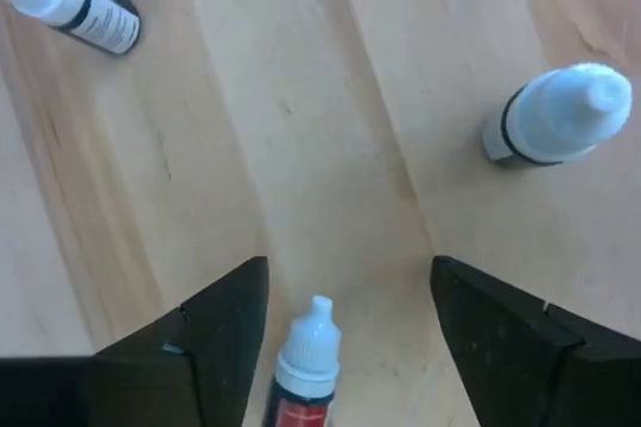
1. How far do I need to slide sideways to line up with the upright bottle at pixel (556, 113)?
Right 1.3 inches.
